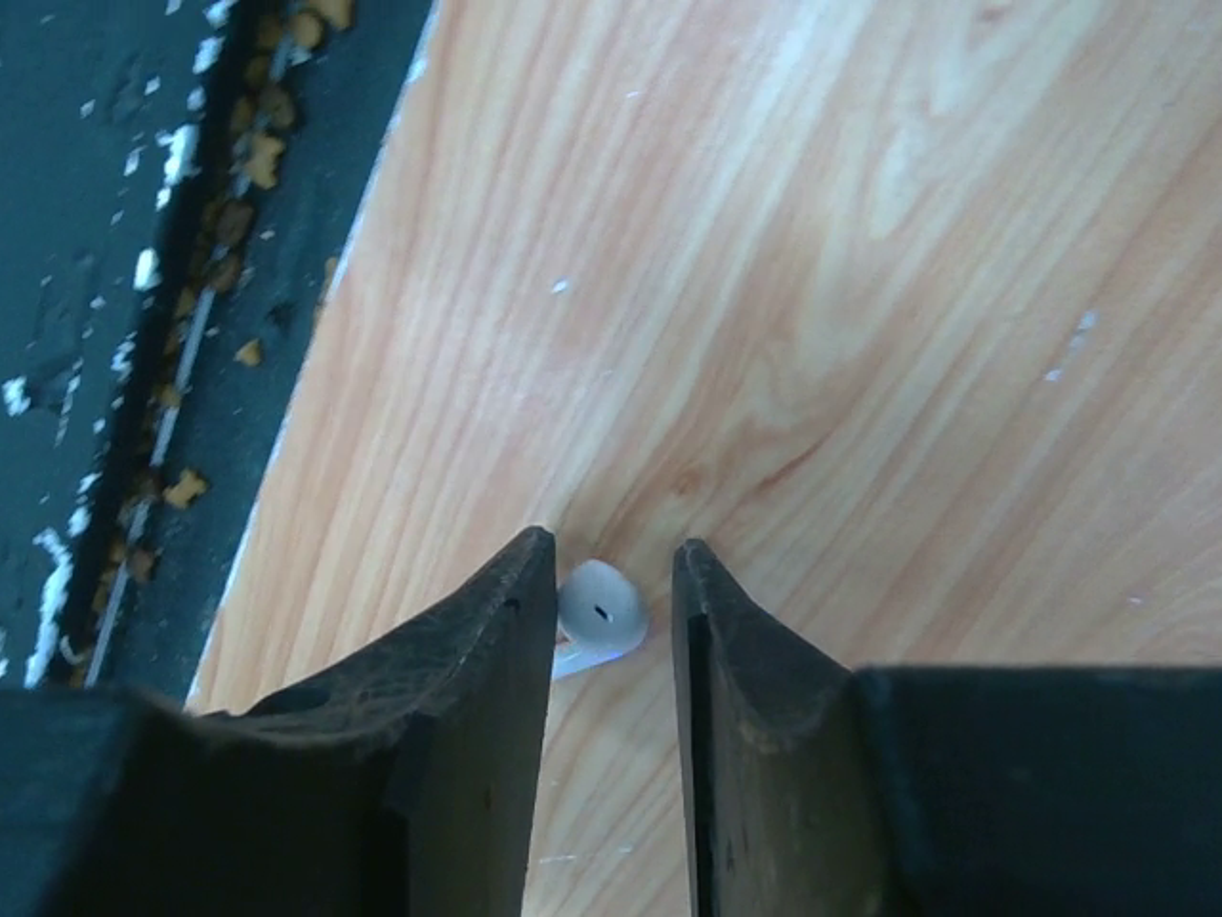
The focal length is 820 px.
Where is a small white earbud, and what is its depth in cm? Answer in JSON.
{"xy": [600, 602], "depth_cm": 15.7}
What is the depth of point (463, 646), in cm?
9.4
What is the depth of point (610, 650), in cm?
15.9
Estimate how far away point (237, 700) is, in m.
0.178
